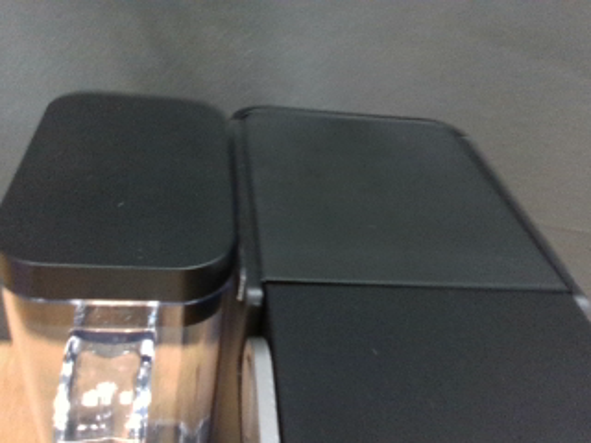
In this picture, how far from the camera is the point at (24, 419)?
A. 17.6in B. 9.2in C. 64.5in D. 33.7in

A

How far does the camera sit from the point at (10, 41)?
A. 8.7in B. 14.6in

B

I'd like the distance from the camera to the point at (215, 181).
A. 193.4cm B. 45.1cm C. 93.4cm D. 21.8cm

D

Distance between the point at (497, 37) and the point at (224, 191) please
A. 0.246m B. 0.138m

A

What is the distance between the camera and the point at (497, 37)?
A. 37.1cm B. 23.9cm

A

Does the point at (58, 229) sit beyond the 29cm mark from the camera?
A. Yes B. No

B

